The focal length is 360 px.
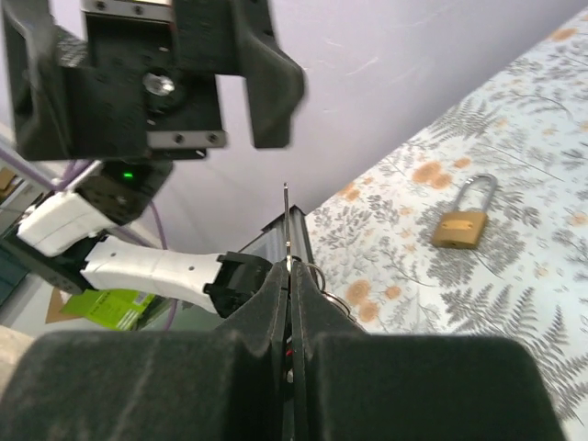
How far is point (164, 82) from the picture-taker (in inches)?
8.61

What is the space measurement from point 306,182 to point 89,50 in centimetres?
55.4

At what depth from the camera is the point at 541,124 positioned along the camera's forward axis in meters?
0.465

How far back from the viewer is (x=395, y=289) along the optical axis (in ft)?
1.471

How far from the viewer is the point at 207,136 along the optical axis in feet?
0.723

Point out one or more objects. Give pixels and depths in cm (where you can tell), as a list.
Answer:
- tabletop [542, 165]: 42.1 cm
- small ring [315, 274]
- key [287, 220]
- brass padlock [459, 228]: 42.3 cm

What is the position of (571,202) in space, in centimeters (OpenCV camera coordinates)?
(28.6, -2.3, 36.8)

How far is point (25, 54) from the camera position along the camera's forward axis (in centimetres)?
17.1

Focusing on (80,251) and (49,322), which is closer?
(80,251)

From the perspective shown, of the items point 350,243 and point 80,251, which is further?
point 350,243

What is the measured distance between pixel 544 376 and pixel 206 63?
0.344 metres

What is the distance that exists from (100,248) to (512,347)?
541 mm

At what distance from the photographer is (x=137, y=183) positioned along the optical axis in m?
0.311

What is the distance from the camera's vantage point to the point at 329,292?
1.734 ft

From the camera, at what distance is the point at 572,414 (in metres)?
0.263

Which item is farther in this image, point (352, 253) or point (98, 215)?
point (352, 253)

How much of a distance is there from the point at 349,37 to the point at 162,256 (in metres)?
0.462

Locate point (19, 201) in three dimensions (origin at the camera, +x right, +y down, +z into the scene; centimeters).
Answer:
(-63.3, -5.3, 82.3)
